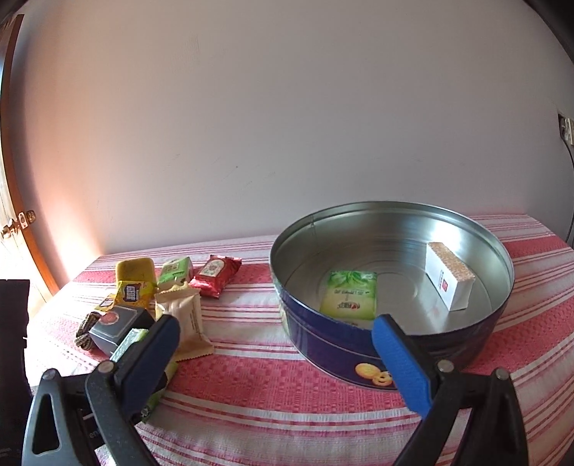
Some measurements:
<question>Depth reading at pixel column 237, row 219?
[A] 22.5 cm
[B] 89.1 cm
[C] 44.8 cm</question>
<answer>[C] 44.8 cm</answer>
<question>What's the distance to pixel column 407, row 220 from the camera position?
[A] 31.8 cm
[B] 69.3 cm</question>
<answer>[A] 31.8 cm</answer>
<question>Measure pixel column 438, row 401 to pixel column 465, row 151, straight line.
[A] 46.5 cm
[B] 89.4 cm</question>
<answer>[A] 46.5 cm</answer>
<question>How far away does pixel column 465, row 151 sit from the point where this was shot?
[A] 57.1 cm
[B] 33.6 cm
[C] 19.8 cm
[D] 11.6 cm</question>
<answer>[B] 33.6 cm</answer>
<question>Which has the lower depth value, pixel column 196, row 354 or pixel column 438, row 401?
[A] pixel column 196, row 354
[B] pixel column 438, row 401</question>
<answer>[B] pixel column 438, row 401</answer>
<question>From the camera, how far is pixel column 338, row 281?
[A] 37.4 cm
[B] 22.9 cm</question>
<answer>[B] 22.9 cm</answer>
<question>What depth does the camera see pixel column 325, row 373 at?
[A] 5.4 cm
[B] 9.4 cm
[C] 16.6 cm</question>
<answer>[C] 16.6 cm</answer>
